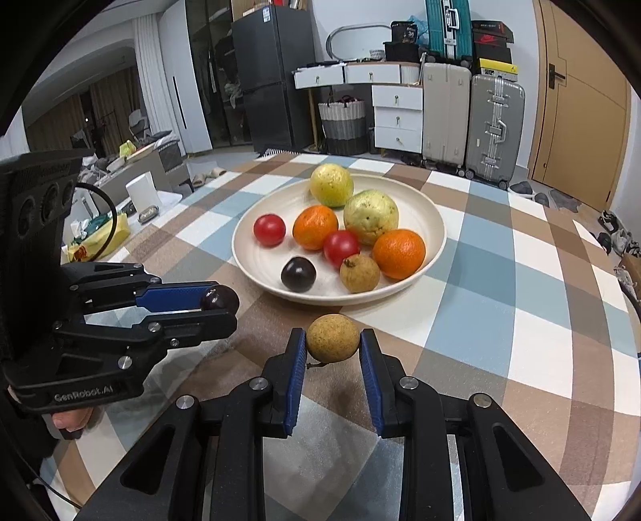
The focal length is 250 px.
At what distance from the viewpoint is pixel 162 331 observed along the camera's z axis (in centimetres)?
10.1

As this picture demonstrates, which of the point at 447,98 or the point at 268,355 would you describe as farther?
the point at 447,98

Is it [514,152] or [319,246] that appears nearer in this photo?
[319,246]

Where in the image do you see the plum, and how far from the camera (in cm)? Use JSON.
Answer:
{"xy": [220, 299], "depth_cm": 13.6}

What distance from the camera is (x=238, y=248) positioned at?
0.209m

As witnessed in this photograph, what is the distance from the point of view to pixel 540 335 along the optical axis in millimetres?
137

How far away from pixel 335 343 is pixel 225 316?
6.6 cm

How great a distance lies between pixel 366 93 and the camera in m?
1.600

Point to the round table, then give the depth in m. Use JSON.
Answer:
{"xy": [521, 280], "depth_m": 0.177}

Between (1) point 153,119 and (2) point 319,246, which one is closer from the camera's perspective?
(2) point 319,246

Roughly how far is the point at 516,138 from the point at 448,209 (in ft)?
4.587

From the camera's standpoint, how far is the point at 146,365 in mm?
86

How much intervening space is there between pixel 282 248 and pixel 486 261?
19.6 centimetres

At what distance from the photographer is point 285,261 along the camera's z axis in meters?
0.219

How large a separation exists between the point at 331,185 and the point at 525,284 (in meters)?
0.217

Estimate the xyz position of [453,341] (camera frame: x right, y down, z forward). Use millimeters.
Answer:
(83, 43, 150)

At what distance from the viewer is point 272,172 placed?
1.327 feet

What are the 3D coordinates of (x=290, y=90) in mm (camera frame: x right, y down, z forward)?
(-337, -1509, 1542)

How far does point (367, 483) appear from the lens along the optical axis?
95 mm

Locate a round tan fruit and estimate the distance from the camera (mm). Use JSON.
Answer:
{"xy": [332, 334], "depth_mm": 110}
